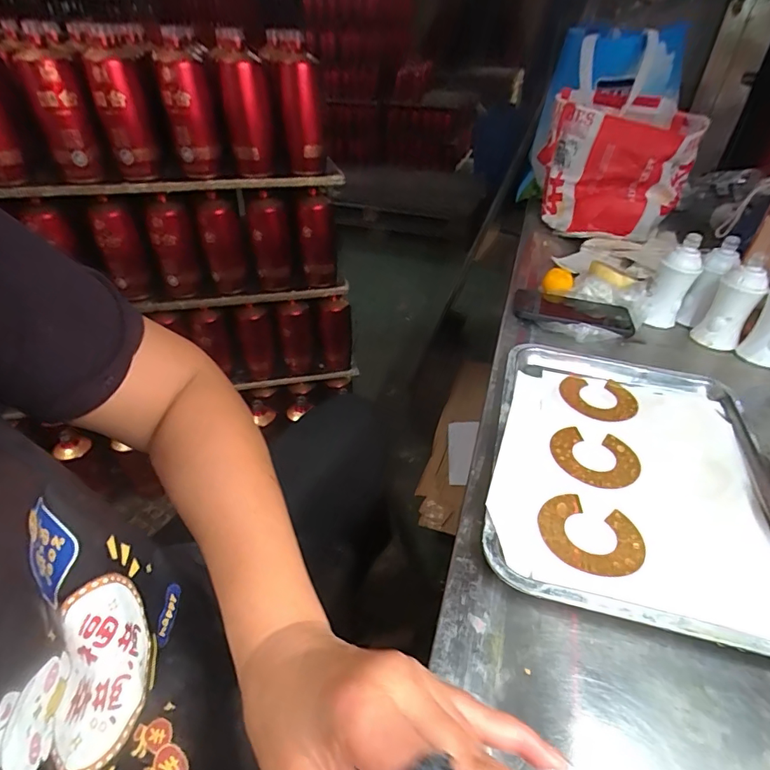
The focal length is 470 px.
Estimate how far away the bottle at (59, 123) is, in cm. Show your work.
Endpoints: (31, 48), (88, 183)
True span: about 25.1 cm
Span in pixels = sqrt((88 - 31)^2 + (183 - 48)^2) = 147 px
Depth = focal length * true span / span in pixels = 470 * 25.1 / 147 = 80.3 cm
